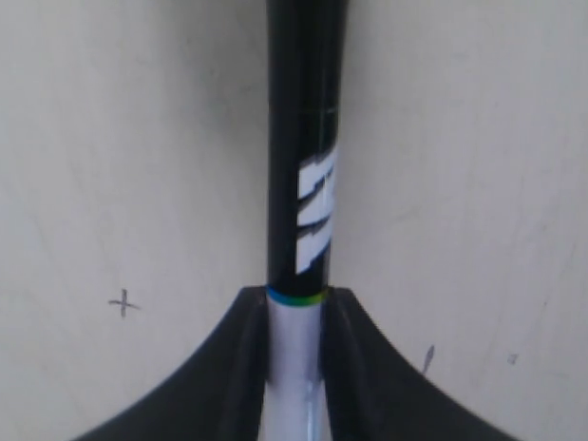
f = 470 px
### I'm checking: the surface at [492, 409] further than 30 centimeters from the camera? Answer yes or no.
no

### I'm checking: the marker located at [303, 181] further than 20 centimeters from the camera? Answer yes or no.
no

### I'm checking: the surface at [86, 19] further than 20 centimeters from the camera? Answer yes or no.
no

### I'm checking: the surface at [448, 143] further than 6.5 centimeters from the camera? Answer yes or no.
yes

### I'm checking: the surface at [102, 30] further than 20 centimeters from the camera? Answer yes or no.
no

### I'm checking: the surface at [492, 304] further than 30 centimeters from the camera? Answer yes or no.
no

